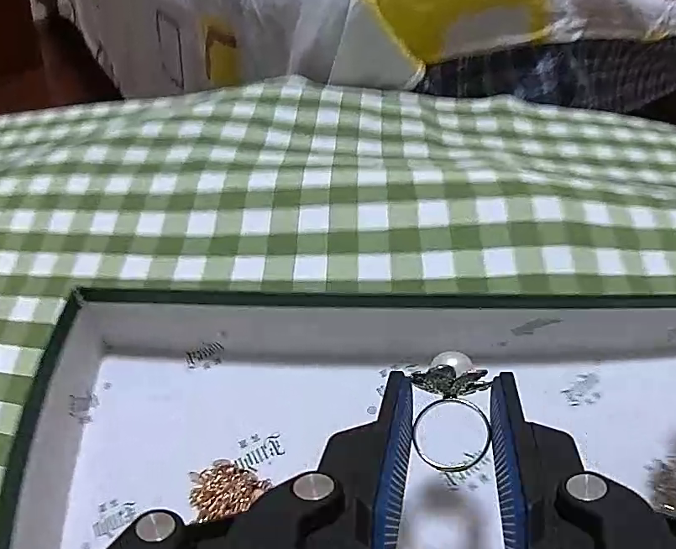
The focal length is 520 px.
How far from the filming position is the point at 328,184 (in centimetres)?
26.4

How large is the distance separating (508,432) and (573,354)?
0.378 ft

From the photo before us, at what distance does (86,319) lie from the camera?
18.7 centimetres

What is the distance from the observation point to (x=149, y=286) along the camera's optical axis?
0.231 m

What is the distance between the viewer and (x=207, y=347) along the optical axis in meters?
0.198

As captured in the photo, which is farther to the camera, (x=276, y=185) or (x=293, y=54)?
(x=293, y=54)

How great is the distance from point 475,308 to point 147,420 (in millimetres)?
130

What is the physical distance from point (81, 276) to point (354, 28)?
25.6 cm

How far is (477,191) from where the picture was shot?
0.250 metres

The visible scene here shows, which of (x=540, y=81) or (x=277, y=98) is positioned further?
(x=540, y=81)

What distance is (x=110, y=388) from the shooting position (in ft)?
0.627

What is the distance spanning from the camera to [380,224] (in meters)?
0.246

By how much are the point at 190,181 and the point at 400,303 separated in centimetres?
15.2

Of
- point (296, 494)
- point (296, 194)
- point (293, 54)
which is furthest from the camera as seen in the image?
point (293, 54)

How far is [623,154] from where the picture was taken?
0.334 meters

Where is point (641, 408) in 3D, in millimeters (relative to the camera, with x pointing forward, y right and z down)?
(175, 118, 55)

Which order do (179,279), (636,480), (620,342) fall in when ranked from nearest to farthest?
(636,480), (620,342), (179,279)

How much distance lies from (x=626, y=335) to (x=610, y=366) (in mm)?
15

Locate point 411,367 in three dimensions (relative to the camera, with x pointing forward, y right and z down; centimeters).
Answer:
(19.4, 2.8, 3.5)

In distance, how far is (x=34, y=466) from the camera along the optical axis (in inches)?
5.70

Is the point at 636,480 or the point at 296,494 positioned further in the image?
the point at 636,480

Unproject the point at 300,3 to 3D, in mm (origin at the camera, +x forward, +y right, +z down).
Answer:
(388, -41, -222)

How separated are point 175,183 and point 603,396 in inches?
9.31
